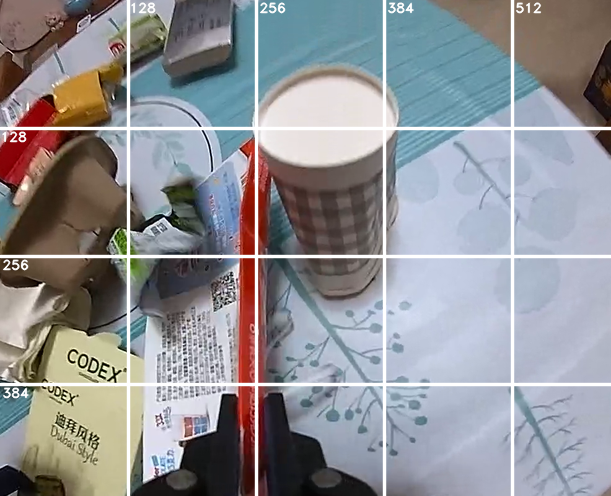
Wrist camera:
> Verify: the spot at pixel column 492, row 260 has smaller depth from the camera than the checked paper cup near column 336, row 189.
Nope
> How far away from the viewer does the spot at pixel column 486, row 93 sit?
Depth: 22.0 centimetres.
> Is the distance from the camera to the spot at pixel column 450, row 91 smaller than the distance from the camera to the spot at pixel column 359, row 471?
Nope
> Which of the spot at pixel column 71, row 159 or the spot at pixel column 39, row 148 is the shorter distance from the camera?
Pretty sure it's the spot at pixel column 71, row 159.
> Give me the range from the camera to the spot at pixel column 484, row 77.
Roughly 22.5 centimetres from the viewpoint.
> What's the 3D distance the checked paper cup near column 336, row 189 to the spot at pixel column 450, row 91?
Roughly 15.9 centimetres.
